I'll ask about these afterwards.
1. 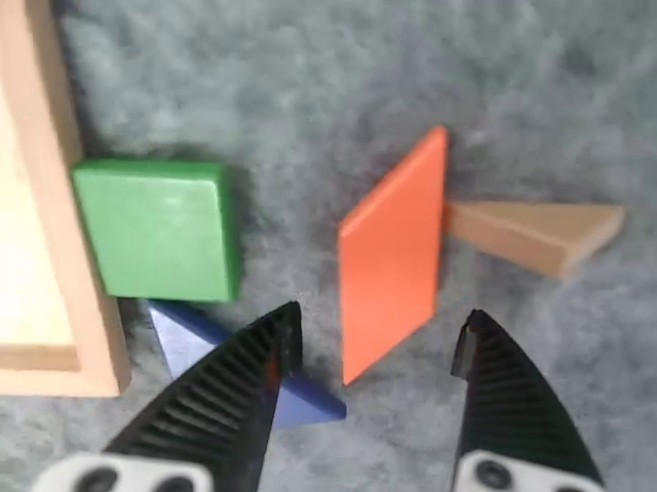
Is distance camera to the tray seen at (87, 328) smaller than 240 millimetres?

Yes.

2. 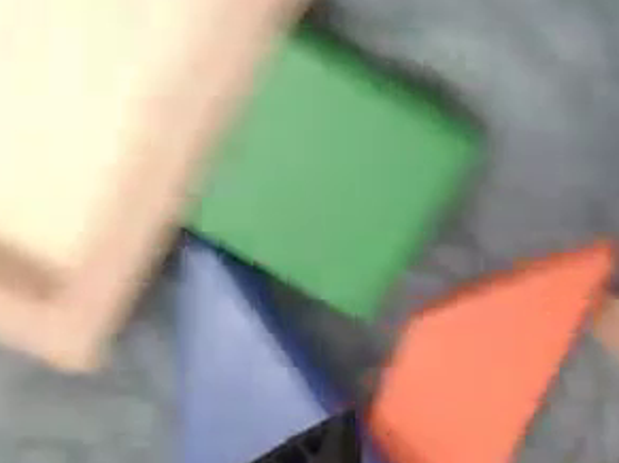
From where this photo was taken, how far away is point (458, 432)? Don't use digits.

One hundred sixty-seven millimetres.

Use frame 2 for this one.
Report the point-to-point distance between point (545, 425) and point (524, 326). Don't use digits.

Twenty-seven millimetres.

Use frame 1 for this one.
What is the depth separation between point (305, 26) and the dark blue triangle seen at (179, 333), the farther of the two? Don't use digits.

Twenty-seven millimetres.

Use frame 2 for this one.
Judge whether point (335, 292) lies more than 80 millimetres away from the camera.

Yes.

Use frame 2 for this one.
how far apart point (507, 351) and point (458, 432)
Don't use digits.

Eighteen millimetres.

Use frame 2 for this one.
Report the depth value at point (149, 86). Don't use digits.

One hundred fifty-five millimetres.

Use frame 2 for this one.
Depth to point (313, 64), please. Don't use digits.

One hundred forty-two millimetres.

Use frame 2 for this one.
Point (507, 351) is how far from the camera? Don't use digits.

One hundred sixty millimetres.

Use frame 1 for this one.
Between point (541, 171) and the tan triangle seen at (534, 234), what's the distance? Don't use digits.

Nineteen millimetres.

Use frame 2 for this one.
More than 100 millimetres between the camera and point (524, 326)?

Yes.

